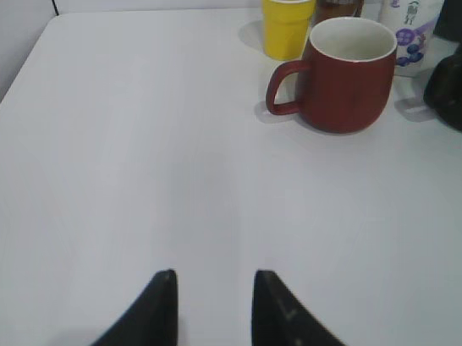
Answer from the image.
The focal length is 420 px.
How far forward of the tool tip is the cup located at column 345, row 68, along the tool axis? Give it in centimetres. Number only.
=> 28.3
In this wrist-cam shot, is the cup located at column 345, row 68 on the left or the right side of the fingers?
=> right
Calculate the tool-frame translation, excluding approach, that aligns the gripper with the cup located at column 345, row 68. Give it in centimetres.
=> right: 12.1 and up: 4.0
